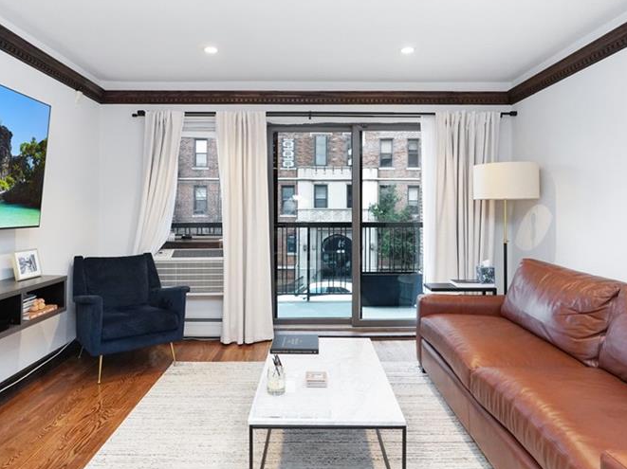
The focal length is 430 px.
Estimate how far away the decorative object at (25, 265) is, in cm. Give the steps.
Edges: (23, 250), (29, 279)
True size ≈ 19.0 cm
Apparent size = sqrt((29 - 23)^2 + (279 - 250)^2) = 30 px
Depth = focal length * true size / apparent size = 430 * 19.0 / 30 = 272.3 cm
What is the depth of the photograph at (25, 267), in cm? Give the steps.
Edges: (23, 250), (29, 279)
True size ≈ 19.1 cm
Apparent size = sqrt((29 - 23)^2 + (279 - 250)^2) = 30 px
Depth = focal length * true size / apparent size = 430 * 19.1 / 30 = 273.8 cm
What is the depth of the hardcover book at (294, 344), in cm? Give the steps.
Edges: (271, 343), (319, 343)
True size ≈ 29.6 cm
Apparent size = 319 - 271 = 48 px
Depth = focal length * true size / apparent size = 430 * 29.6 / 48 = 265.2 cm
